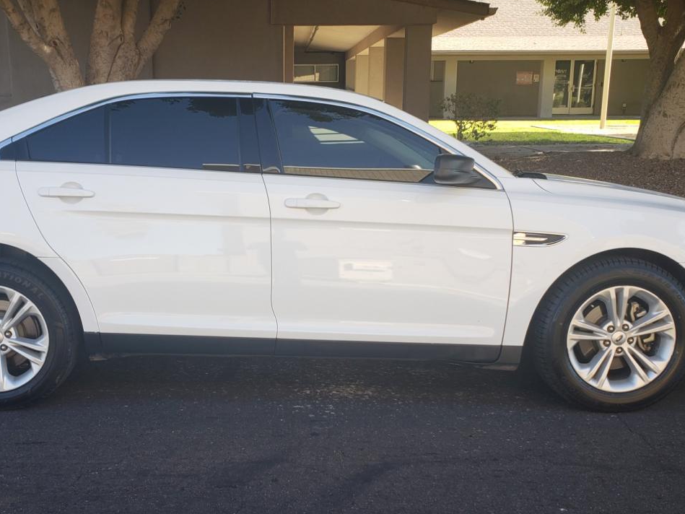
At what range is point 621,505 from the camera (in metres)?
3.78

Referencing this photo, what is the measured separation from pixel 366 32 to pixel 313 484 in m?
17.0

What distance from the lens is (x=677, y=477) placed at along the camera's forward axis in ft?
13.4

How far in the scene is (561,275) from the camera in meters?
4.83

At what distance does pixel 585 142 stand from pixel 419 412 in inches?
736

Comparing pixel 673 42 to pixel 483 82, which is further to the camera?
pixel 483 82

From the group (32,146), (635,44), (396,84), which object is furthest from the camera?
(635,44)

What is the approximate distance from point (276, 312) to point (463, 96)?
13.3 m

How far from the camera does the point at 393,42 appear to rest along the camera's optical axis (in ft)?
69.9

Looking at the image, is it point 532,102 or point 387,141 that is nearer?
point 387,141

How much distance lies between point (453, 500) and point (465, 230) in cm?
157

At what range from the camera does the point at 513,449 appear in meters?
4.36

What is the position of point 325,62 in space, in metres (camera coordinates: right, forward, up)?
(-0.57, 27.16, 6.06)

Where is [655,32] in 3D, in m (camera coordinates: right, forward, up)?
(5.55, 15.99, 3.98)

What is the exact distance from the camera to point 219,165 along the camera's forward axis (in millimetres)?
4758

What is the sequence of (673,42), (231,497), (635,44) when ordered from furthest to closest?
(635,44), (673,42), (231,497)

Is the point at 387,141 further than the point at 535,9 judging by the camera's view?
No

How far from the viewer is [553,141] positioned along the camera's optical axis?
22605 mm

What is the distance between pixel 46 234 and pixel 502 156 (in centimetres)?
1379

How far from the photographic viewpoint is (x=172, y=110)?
191 inches

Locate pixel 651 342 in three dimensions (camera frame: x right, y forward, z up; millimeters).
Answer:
(1752, 5001, -492)

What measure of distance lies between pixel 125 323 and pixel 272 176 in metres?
1.15

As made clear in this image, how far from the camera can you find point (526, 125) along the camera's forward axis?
31.6m
